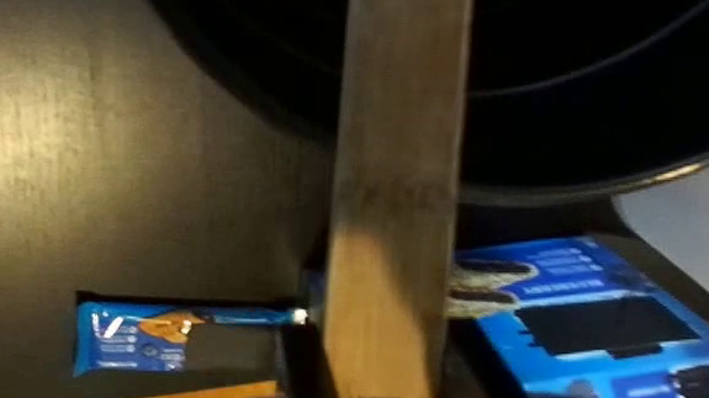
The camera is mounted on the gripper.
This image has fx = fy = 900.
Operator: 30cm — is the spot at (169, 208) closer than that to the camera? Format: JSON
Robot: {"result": false}
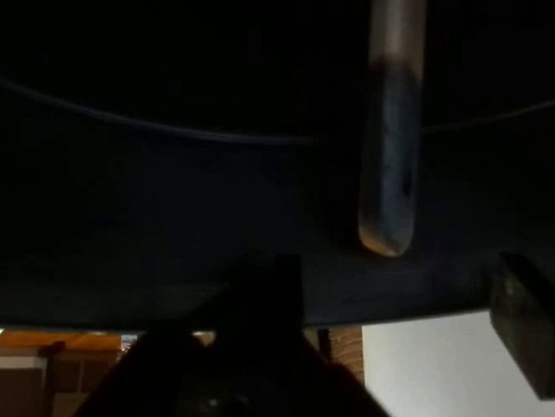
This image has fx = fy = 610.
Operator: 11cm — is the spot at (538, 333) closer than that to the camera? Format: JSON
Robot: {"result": false}
